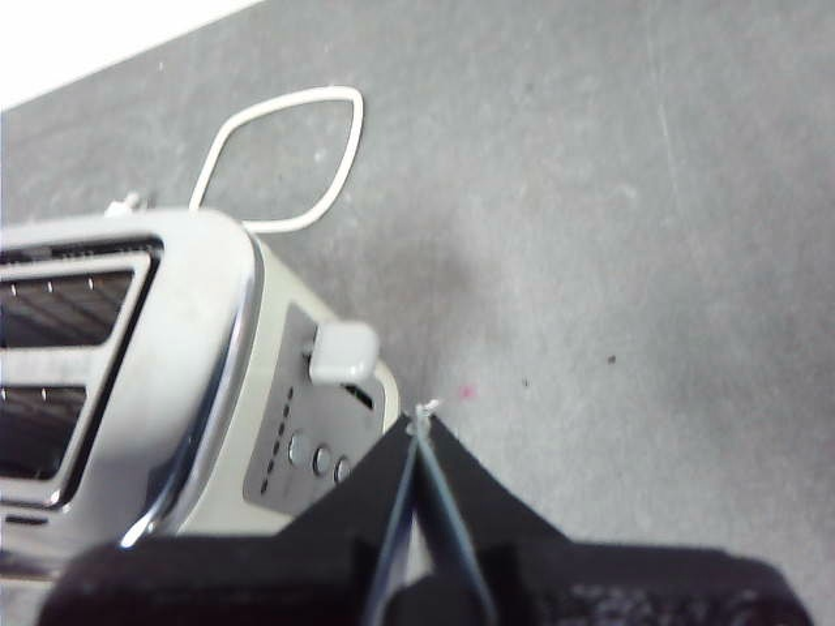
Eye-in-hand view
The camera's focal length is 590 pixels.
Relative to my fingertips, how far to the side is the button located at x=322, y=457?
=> left by 4.7 cm
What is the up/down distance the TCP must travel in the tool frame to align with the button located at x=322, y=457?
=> down by 8.5 cm
